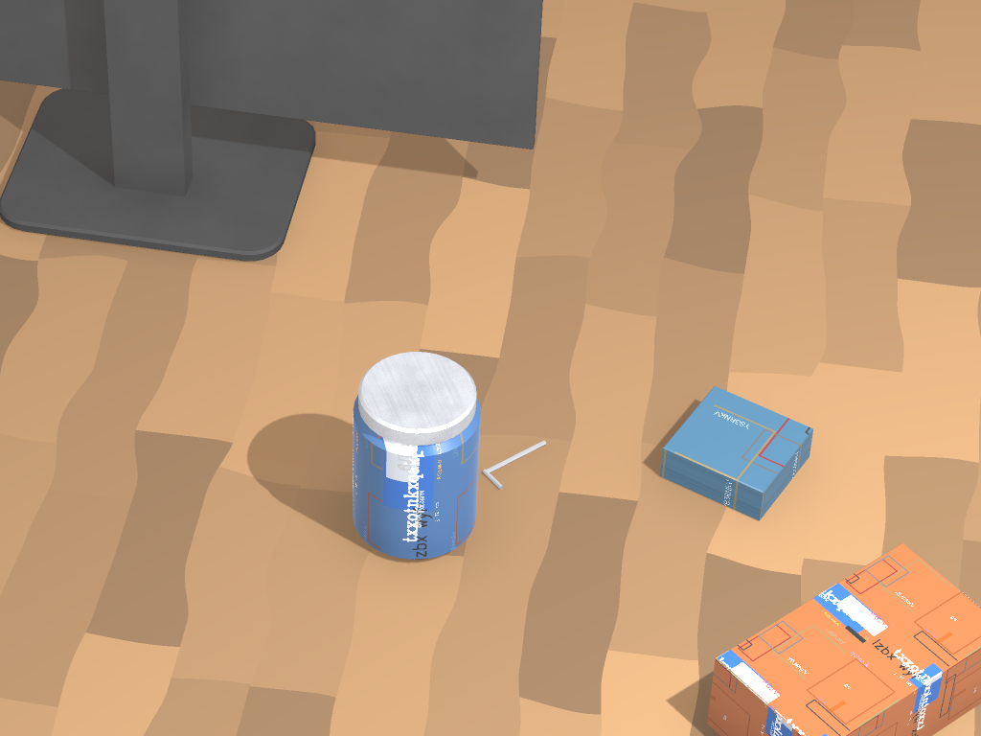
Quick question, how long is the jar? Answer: 0.5 feet
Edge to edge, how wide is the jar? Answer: 0.3 feet
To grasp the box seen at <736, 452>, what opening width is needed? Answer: 0.3 feet
